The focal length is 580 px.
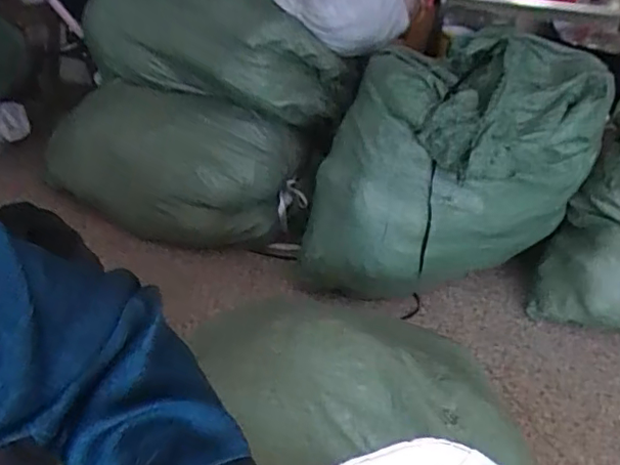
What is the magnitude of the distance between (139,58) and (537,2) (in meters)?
1.326

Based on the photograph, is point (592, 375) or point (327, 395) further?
point (592, 375)

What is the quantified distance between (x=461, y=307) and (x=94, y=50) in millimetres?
1358

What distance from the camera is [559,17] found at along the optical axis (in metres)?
1.965

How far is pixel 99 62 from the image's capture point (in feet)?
5.971

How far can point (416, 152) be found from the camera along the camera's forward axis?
1.298 m

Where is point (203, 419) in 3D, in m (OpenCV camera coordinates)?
(-0.057, 0.100, 0.313)

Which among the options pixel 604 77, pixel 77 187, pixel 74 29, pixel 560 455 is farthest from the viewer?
pixel 74 29

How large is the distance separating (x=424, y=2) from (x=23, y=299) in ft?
6.274

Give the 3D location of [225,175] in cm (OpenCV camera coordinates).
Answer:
(-22.7, -15.3, 156.9)

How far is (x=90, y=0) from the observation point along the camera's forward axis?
174.2 cm

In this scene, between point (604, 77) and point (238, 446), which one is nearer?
point (238, 446)

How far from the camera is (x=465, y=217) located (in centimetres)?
132.9

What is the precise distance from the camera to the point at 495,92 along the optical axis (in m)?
1.317

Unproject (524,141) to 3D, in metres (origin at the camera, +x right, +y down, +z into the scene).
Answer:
(0.451, -0.191, 1.228)

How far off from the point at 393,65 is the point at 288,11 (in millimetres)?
432

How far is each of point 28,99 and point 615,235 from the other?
185.8 centimetres

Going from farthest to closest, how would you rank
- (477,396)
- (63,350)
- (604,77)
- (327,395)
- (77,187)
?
(77,187)
(604,77)
(477,396)
(327,395)
(63,350)

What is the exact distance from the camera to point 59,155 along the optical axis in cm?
189.1

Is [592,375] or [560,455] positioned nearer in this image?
[560,455]

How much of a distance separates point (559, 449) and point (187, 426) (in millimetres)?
1048

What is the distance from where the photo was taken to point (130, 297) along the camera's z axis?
34.4 cm

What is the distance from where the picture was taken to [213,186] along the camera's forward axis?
1.567 m
